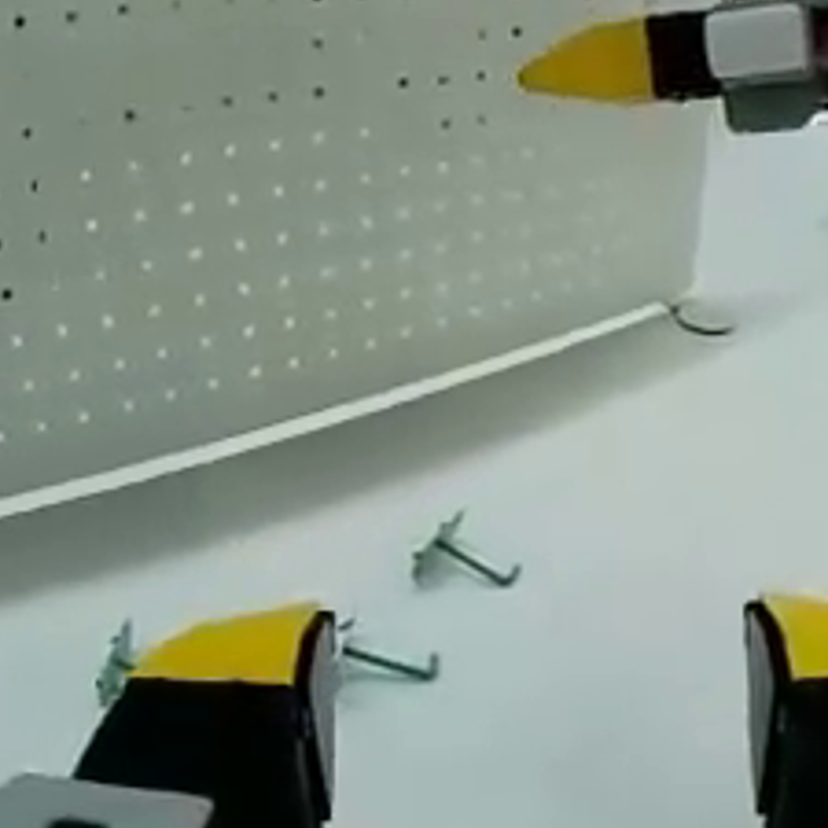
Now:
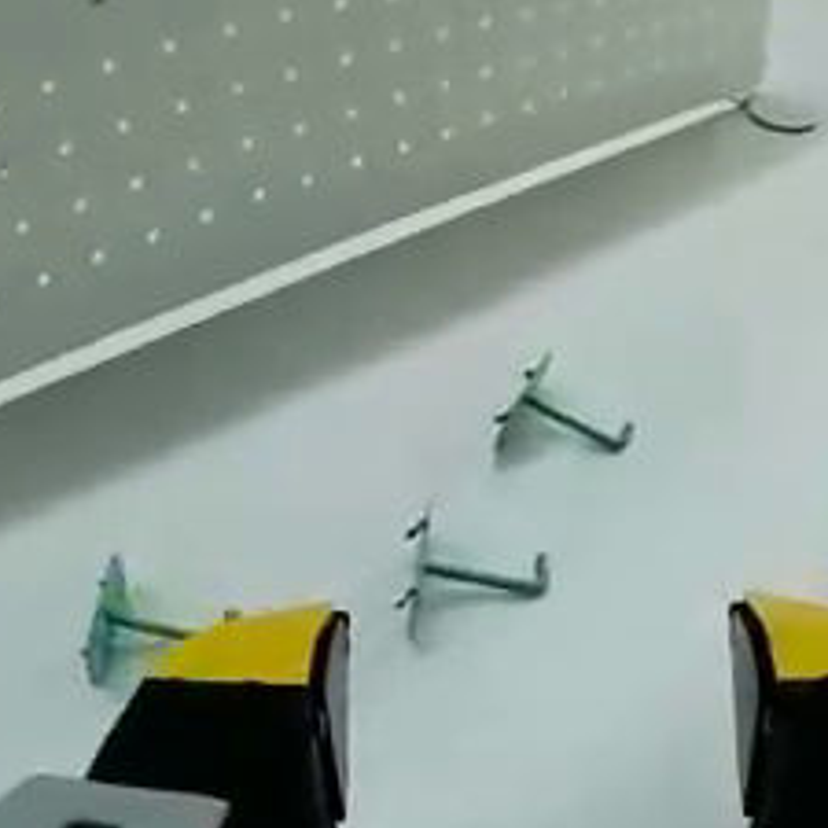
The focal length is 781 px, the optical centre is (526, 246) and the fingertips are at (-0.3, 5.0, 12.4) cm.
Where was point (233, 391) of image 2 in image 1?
[208, 524]
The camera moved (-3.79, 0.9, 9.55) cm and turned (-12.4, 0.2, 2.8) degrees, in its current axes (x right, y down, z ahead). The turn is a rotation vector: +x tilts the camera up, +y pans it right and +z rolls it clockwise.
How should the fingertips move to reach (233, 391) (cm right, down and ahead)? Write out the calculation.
Match in image 1: (208, 524)
Lens distortion: too large to triangulate
Estimated depth ~ 29.9 cm
Right of the camera ~ -11.9 cm
Down from the camera ~ 5.9 cm
From the fingertips = (right, down, depth) - fingertips = (-11.9, 5.9, 29.9) - (-0.3, 5.0, 12.4) = (-11.6, 0.9, 17.5) cm
If I closed now, would that point be between the fingertips? no
